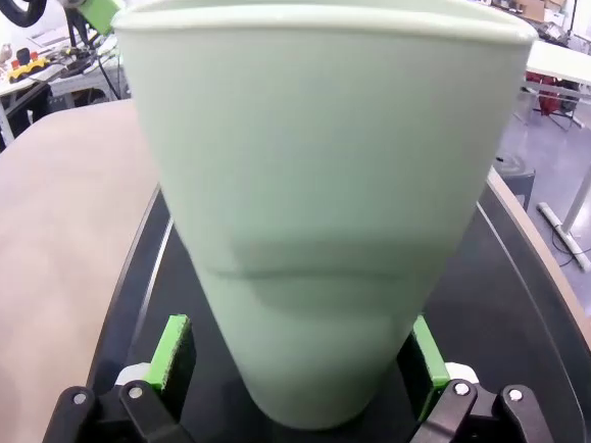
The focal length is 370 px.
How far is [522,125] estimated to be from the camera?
8.282ft

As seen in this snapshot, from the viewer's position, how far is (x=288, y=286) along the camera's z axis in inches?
3.05

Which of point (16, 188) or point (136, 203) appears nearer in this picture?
point (136, 203)

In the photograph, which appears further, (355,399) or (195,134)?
(355,399)

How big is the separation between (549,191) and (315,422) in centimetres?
227.6

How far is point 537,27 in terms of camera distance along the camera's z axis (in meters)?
2.615

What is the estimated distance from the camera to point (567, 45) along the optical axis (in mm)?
2538

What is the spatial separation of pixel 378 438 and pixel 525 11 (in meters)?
4.153

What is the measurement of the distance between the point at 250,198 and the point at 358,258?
0.024 metres

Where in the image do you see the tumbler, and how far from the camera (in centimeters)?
(319,205), 6.2 centimeters

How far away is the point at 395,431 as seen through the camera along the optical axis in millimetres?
143

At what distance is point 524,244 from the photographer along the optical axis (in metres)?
0.224

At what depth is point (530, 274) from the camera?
209 millimetres

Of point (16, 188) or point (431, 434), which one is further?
point (16, 188)

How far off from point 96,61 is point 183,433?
1.581 metres

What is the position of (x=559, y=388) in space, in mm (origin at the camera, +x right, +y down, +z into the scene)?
(144, 90, 148)

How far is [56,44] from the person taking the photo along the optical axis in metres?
1.577

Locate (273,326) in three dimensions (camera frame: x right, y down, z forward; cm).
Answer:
(-0.6, 2.6, 8.9)
